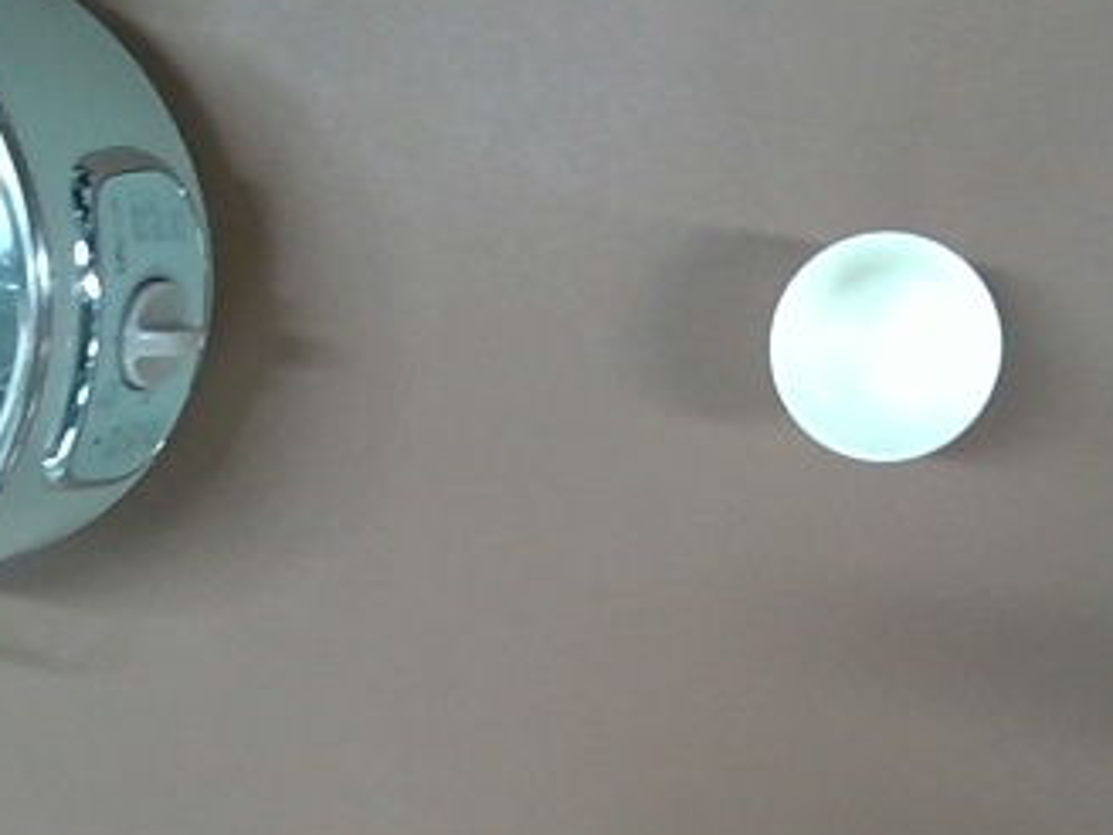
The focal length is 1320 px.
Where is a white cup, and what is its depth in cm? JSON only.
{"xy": [887, 334], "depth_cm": 46.4}
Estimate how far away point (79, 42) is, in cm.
47.8
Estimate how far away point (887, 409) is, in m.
0.459
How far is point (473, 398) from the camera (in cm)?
54.6
